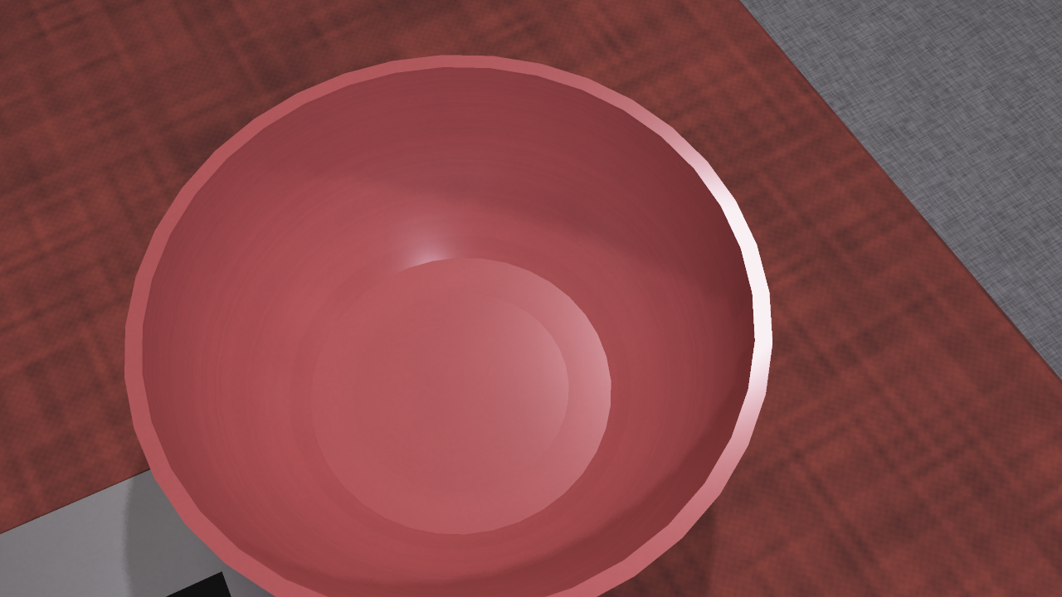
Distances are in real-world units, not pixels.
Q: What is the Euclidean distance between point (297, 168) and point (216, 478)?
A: Approximately 6.4 centimetres
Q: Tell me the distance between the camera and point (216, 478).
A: Approximately 21.6 centimetres
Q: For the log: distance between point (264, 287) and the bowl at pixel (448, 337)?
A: Approximately 3.8 centimetres
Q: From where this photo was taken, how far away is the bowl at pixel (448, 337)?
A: Approximately 24.9 centimetres
